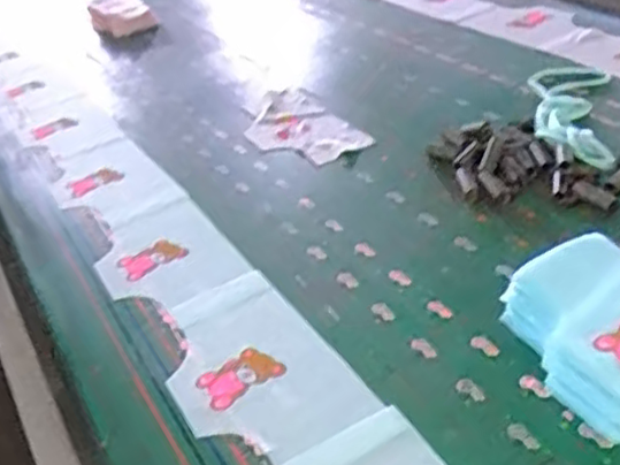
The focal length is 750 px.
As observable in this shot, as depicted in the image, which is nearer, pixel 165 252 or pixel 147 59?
pixel 165 252

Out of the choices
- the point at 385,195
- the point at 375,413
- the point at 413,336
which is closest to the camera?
the point at 375,413

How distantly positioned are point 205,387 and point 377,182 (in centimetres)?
43.7

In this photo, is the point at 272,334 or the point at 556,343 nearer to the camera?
the point at 556,343

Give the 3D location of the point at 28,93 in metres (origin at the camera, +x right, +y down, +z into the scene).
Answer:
(-0.695, -0.342, 1.877)

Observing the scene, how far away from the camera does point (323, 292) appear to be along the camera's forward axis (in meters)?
0.912

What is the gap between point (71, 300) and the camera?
0.991 meters

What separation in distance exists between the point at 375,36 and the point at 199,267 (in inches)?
32.75

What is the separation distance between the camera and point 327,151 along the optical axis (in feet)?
4.091

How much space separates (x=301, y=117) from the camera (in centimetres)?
138.1

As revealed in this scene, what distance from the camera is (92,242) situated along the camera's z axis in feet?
3.730

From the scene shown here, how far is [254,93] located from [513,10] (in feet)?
2.196

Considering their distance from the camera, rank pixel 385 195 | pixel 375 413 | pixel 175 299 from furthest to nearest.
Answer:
pixel 385 195
pixel 175 299
pixel 375 413

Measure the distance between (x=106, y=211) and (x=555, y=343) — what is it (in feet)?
2.472

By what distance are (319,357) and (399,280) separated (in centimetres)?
16.8

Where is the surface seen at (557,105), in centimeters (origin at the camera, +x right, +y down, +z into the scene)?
(40.0, -20.6, 120.1)

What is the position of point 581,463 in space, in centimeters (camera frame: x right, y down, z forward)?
(23.9, 20.3, 65.3)

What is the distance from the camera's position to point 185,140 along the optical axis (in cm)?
134.7

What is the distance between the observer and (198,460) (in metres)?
0.743

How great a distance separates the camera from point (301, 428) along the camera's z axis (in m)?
0.740

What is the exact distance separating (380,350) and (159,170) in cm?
57.9

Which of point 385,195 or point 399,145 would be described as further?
point 399,145

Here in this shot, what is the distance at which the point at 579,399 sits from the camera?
67.3 centimetres
